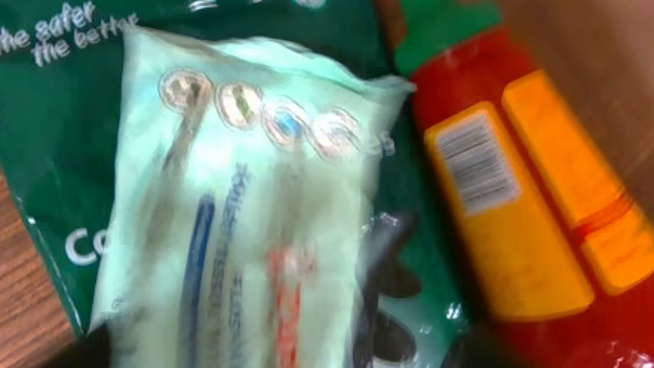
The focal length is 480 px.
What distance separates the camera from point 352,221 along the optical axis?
0.515 feet

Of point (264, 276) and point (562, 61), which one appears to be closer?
point (264, 276)

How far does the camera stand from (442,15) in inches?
7.23

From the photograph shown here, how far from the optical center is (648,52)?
0.253m

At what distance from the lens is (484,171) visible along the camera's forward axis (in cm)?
17.3

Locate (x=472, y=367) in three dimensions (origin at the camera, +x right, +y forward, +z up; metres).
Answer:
(0.027, 0.094, -0.034)

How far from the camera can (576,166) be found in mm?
175

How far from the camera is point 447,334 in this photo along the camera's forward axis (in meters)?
0.181

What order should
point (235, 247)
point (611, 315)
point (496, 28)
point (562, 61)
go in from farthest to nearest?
point (562, 61) > point (496, 28) > point (611, 315) > point (235, 247)

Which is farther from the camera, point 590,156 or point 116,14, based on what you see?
point 590,156

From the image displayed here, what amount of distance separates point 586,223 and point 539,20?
0.350ft

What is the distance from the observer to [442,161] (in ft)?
0.591

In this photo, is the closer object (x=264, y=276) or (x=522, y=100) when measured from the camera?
(x=264, y=276)

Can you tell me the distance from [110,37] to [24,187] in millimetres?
53

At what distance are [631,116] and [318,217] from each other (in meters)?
0.184

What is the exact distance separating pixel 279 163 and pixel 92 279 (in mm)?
65

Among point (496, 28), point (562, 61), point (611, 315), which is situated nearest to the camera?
point (611, 315)

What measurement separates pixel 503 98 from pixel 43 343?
17.5 cm

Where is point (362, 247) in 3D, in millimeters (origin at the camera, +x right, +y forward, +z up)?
(11, 162, -21)

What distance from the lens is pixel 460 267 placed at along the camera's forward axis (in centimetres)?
18.8

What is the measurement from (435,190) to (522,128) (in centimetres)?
3.8

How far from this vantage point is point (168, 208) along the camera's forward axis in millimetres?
133

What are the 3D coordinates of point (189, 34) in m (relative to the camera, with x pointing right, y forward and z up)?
(-0.047, 0.157, 0.050)
